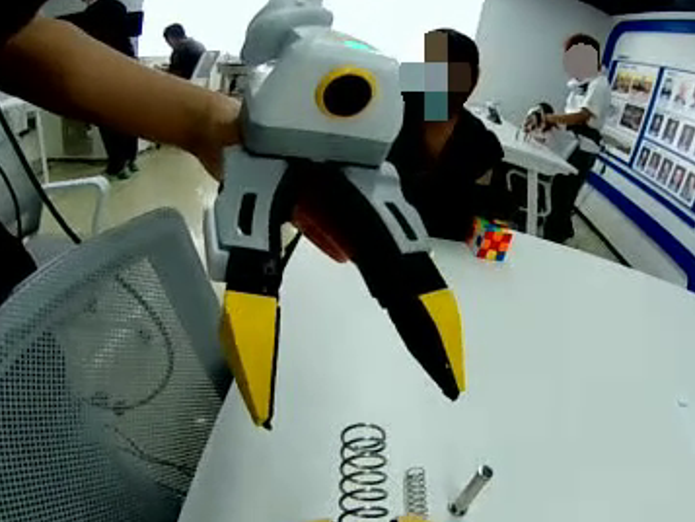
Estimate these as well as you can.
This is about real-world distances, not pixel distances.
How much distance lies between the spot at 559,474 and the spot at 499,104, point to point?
about 4.620 m
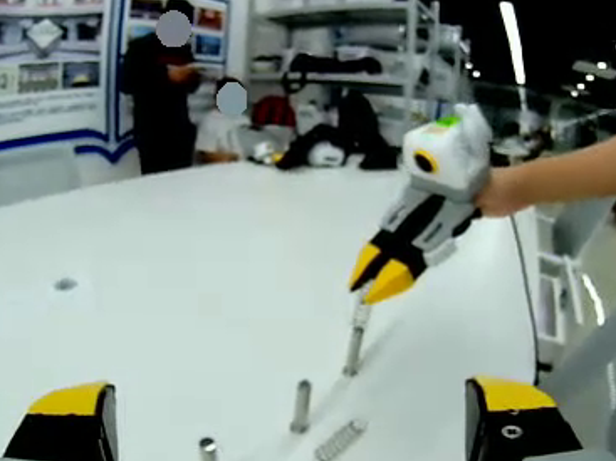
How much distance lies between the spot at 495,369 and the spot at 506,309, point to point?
about 0.162 m
